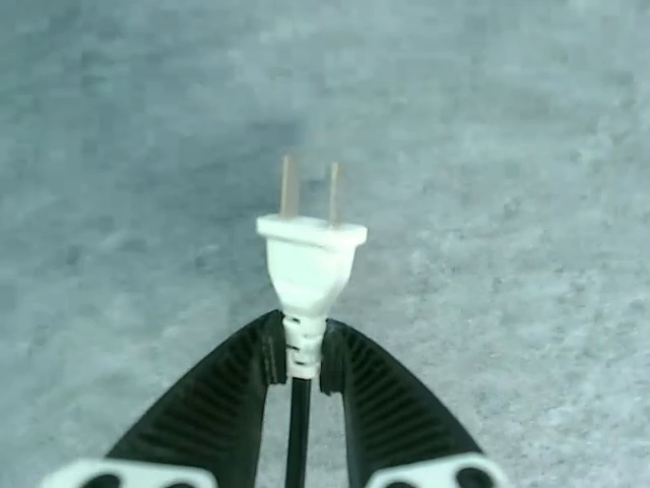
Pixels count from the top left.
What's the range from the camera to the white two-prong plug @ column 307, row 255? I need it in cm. 10.6
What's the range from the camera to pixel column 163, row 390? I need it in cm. 15.0
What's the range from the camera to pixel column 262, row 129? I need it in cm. 11.6
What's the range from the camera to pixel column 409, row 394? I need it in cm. 9.4
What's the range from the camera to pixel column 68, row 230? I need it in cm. 12.7
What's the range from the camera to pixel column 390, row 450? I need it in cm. 8.2
